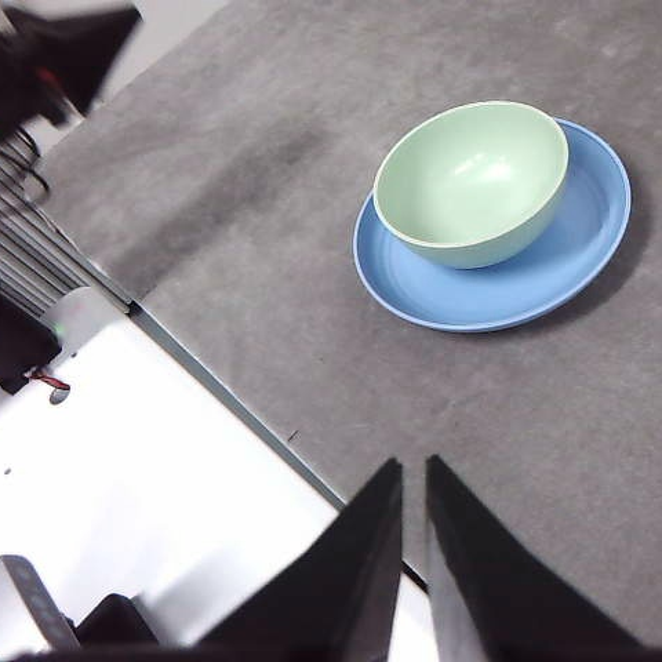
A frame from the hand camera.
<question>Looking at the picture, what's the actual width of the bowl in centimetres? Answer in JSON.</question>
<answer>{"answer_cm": 13.4}</answer>
